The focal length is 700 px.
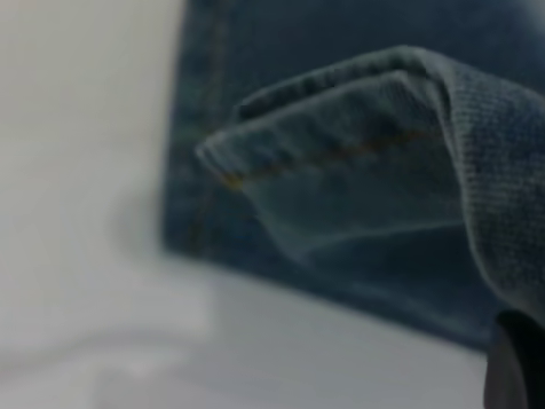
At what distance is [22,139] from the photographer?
0.799 ft

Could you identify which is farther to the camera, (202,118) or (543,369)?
(202,118)

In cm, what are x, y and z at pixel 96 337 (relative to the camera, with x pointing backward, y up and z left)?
(-23.3, -4.4, 5.8)

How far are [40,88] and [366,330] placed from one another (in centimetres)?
14.1

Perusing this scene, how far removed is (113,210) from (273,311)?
6.5cm

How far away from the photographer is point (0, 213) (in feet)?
0.780

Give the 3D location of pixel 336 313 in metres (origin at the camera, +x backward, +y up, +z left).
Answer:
(-0.242, -0.038, -0.022)

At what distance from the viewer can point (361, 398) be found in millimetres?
238

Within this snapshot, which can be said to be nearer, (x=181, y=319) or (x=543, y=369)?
(x=543, y=369)

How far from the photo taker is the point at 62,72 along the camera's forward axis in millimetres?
250

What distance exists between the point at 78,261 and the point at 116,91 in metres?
0.062

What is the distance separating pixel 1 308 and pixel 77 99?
75 millimetres

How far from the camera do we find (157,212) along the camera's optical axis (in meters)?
0.243

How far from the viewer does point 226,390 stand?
23.3 centimetres

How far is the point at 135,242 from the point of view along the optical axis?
240 mm

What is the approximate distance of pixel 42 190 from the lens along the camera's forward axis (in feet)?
0.790

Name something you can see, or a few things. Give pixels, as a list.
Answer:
- hem (337,147)
